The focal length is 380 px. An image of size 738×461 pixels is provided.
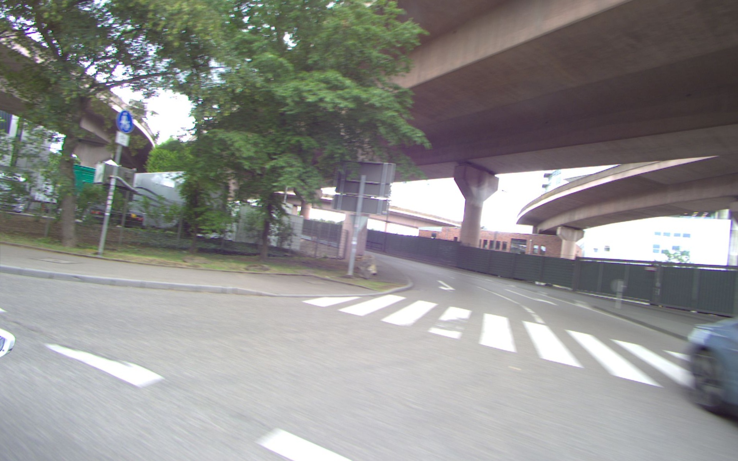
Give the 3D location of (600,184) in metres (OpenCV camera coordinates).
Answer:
(26.87, -6.32, 44.38)

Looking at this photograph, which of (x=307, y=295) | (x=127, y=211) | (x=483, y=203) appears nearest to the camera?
(x=307, y=295)

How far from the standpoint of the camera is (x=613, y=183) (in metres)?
43.5

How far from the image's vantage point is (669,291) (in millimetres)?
21526

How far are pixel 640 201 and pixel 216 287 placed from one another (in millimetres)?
48904

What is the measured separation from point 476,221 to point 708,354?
33.2m

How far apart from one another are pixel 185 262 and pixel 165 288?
15.1 feet

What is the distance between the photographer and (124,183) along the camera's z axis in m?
20.0

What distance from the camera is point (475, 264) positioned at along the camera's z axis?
115ft

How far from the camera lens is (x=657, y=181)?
130 feet

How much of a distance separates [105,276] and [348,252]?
72.4ft

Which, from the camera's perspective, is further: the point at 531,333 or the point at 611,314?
the point at 611,314

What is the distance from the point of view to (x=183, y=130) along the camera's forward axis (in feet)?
46.1

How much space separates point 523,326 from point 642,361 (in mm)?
2541

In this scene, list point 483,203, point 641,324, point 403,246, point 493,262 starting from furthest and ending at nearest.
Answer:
point 403,246 > point 483,203 > point 493,262 > point 641,324

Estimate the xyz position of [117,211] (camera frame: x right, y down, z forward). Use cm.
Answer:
(-1157, -132, 1734)

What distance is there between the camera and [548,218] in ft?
227

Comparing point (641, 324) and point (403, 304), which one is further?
point (641, 324)

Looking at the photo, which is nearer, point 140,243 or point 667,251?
point 140,243

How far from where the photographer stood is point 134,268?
30.0 ft

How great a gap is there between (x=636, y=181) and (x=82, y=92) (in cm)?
4777

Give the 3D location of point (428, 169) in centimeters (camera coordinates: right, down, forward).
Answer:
(658, -776, 4289)

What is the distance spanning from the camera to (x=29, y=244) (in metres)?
10.8
